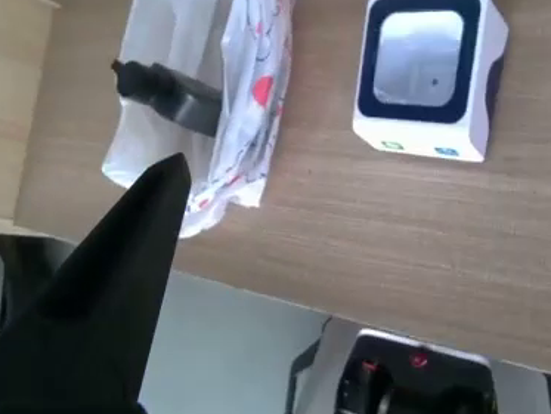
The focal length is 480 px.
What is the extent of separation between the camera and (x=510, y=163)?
345 millimetres

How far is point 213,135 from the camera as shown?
1.524 ft

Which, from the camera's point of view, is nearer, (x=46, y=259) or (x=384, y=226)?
(x=384, y=226)

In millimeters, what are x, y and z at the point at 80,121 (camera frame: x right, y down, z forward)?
(-260, -115, 684)

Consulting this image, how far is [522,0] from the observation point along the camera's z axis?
1.154ft

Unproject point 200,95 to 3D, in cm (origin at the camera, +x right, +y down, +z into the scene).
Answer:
(-6.4, -9.8, 43.0)

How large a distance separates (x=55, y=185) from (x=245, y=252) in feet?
1.156

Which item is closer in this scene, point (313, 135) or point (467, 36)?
point (467, 36)

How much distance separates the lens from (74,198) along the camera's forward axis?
2.199ft

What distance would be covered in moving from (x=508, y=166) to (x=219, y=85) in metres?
0.314

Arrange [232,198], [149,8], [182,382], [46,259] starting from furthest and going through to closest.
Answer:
1. [46,259]
2. [182,382]
3. [149,8]
4. [232,198]

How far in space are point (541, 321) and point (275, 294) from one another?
0.763 feet

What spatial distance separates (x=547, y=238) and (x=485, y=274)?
0.052 m

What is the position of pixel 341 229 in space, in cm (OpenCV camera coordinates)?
(6.0, 2.0, 42.6)

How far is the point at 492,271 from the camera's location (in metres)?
0.345

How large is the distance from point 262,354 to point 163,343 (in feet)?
1.243

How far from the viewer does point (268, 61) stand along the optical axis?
16.95 inches

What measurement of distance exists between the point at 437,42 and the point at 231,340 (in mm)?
1203

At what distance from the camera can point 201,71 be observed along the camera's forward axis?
0.539m

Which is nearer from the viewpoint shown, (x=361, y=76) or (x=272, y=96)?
(x=361, y=76)

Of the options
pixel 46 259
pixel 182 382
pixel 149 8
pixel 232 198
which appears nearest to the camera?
pixel 232 198

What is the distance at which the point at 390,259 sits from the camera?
0.395m

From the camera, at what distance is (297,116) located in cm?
47.0
